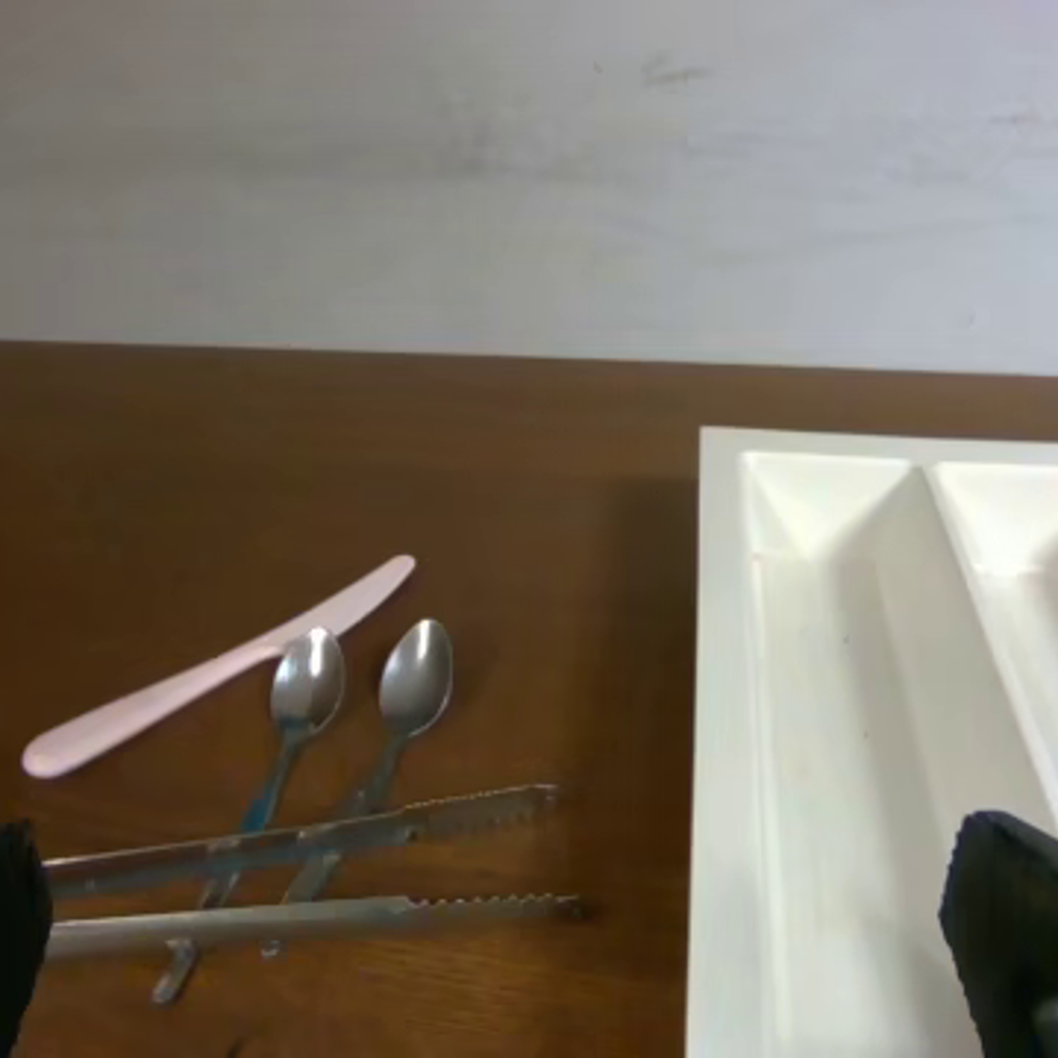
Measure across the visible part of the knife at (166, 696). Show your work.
True size ≈ 16.4 cm
Edges: (24, 768), (403, 579)
Size in the image = √((403 − 24)² + (768 − 579)²) = 424 px
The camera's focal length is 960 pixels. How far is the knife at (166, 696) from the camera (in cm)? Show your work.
Distance from the camera = focal length × true size ÷ size in the image = 960 × 16.4 ÷ 424 = 37.1 cm
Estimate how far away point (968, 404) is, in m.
0.542
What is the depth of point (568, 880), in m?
0.290
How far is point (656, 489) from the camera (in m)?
0.480
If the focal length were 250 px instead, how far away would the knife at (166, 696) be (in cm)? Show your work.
Distance from the camera = focal length × true size ÷ size in the image = 250 × 16.4 ÷ 424 = 9.7 cm
